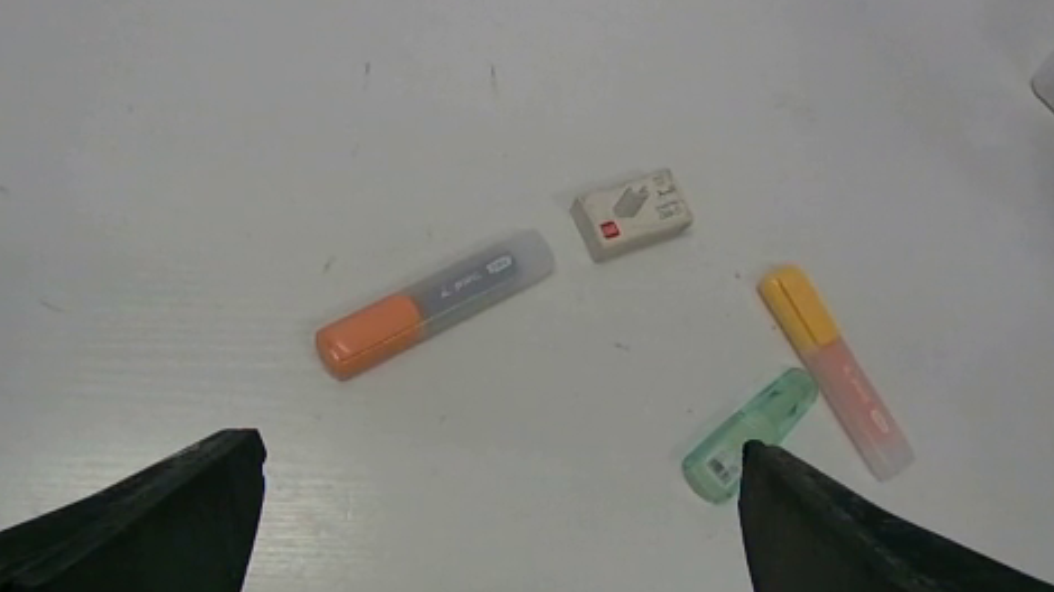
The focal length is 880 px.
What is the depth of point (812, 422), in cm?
44.1
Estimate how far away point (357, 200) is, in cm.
41.4
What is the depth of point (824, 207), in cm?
48.0
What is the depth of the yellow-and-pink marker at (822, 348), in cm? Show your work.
True span ≈ 12.0 cm
Edges: (772, 269), (900, 472)
Apparent span = √((900 − 772)² + (472 − 269)²) = 240 px
Distance = focal length × true span / apparent span = 880 × 12.0 / 240 = 44.0 cm
